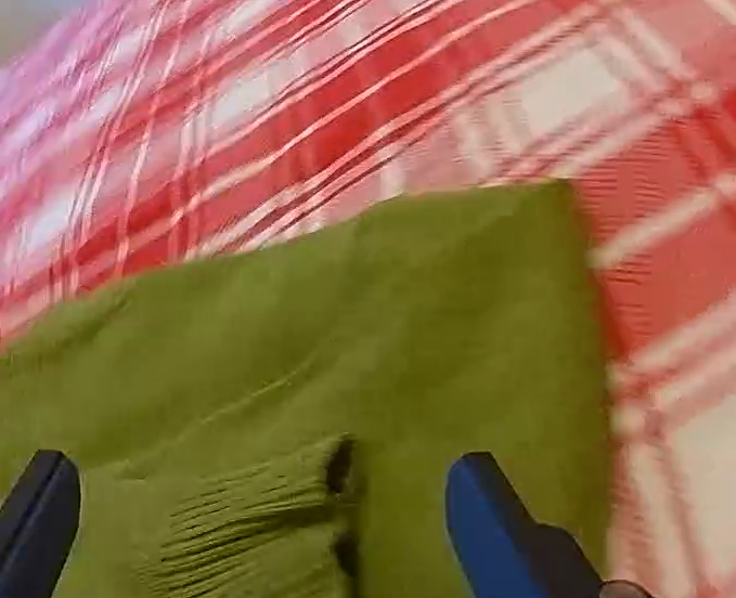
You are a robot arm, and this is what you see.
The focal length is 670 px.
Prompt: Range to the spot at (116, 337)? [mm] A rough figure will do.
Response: From where the picture was taken, the spot at (116, 337) is about 267 mm away.

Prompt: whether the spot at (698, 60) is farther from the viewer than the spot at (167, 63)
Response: nope

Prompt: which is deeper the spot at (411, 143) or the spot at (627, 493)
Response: Between the spot at (627, 493) and the spot at (411, 143), the one that lies farther from the camera is the spot at (411, 143).

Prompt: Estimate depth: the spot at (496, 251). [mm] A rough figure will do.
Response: The depth of the spot at (496, 251) is 191 mm.

